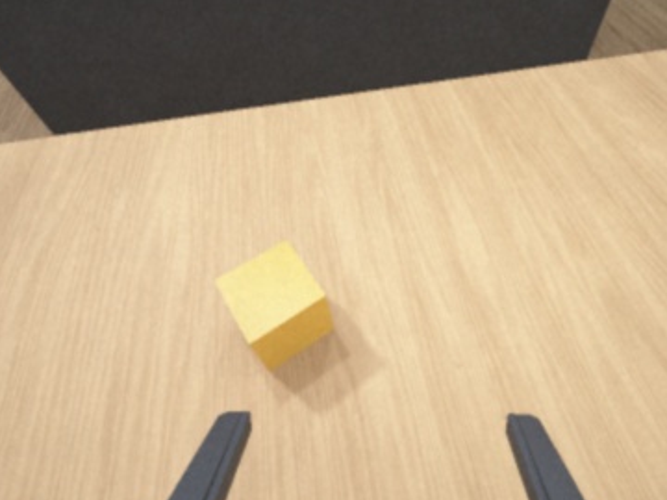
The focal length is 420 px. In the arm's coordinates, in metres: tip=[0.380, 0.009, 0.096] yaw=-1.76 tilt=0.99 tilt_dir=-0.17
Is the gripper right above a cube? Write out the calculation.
Cube: pixel (276, 304)
Where the gripper would land, going straight down: (383, 464)
Offset right in the picture ≈ -0.042 m
Offset up in the picture ≈ 0.050 m
Picture right, in the arm's axes = (cos(yaw), sin(yaw)) = (cos(-1.76), sin(-1.76)) = (-0.188, -0.982)
Picture up, in the arm's axes = (-sin(yaw), cos(yaw)) = (0.982, -0.188)
Move = offset right * picture right + offset up * picture up = -0.042 * (-0.188, -0.982) + 0.050 * (0.982, -0.188) = (0.057, 0.032) m
Target = tip + move = (0.380, 0.009) + (0.057, 0.032) = (0.437, 0.041) m
Distance to move = sqrt(0.057^2 + 0.032^2) = 0.065 m
Lined up (within 0.02 m)? 0.065 >= 0.02, so no
